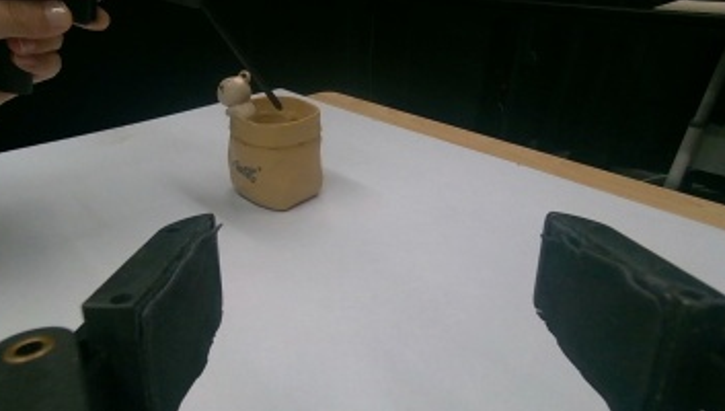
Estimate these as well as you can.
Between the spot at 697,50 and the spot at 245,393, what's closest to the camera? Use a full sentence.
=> From the camera's viewpoint, the closer of the spot at 697,50 and the spot at 245,393 is the spot at 245,393.
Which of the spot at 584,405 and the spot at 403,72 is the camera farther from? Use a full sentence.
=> Between the spot at 584,405 and the spot at 403,72, the one lying at greater depth is the spot at 403,72.
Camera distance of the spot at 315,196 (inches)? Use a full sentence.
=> The z-distance from the camera to the spot at 315,196 is 15.7 in.
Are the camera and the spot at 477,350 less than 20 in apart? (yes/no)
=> yes
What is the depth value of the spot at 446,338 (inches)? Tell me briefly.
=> The depth of the spot at 446,338 is 10.1 in.
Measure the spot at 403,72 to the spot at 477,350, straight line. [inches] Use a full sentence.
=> The spot at 477,350 lies at a distance from the spot at 403,72 of about 57.3 in.
